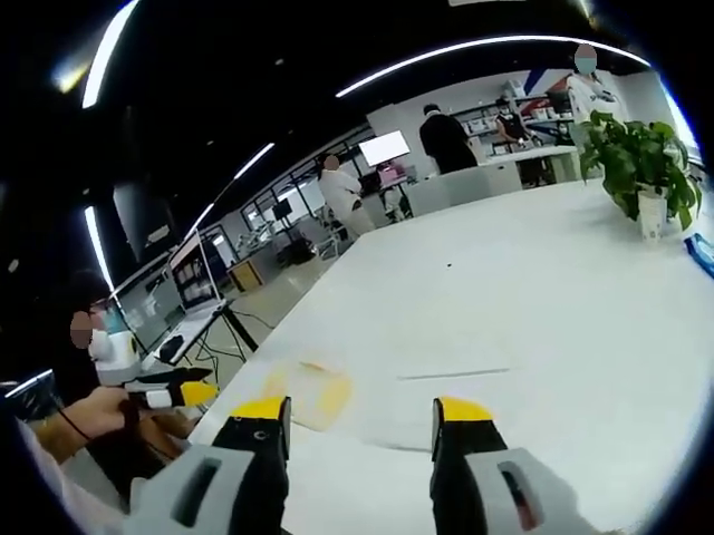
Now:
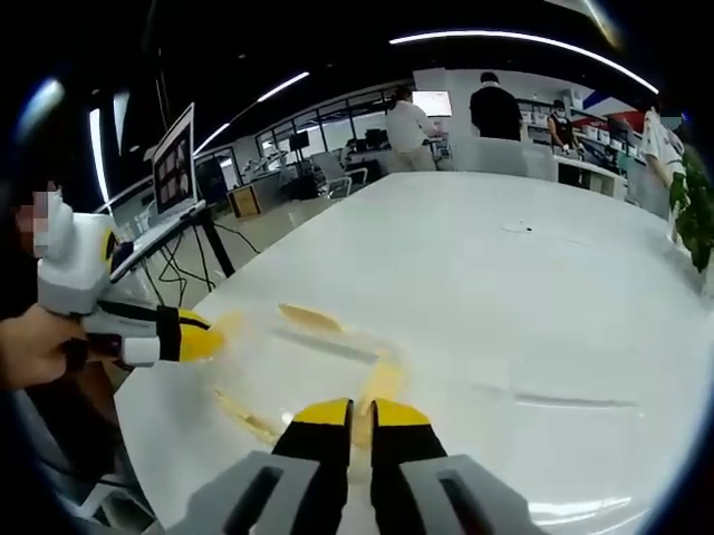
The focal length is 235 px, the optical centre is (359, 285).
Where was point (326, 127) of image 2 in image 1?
[303, 188]
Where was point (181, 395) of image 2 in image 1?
hidden
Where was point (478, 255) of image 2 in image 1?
[407, 300]
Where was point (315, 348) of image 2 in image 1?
[315, 377]
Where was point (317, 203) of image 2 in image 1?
[313, 265]
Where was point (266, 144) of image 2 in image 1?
[251, 215]
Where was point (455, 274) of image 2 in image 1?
[390, 318]
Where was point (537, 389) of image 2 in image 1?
[425, 373]
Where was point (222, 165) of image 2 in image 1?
[215, 243]
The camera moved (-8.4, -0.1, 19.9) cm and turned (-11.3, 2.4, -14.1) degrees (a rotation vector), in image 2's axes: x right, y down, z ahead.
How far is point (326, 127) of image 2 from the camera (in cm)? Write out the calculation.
Match in image 1: (303, 188)
Lens distortion: too large to triangulate
Estimated depth ~ 414.8 cm
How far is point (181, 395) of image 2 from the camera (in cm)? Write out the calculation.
Match in image 1: hidden, so can't triangulate
Estimated depth ~ 18.5 cm
